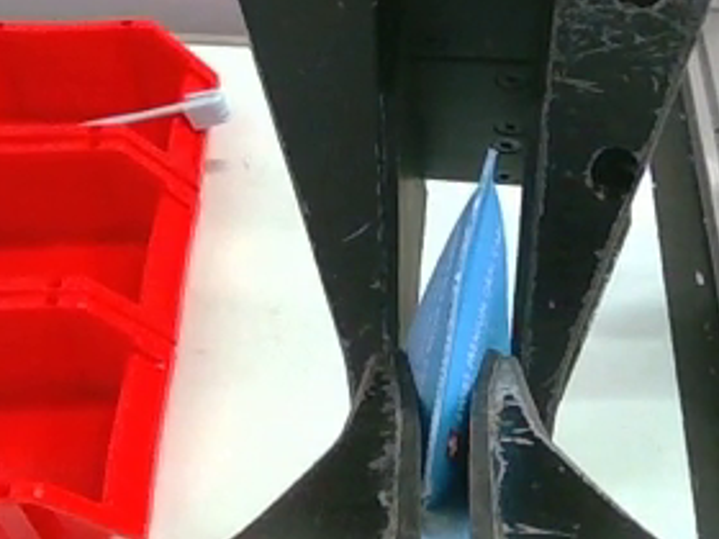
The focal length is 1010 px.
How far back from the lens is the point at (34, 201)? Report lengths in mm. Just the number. 662
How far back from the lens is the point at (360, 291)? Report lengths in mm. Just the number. 171
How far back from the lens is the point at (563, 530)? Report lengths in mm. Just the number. 83
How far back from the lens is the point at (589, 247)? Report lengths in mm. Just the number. 159
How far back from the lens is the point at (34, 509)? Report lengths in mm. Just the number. 493
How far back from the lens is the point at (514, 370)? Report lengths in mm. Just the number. 132
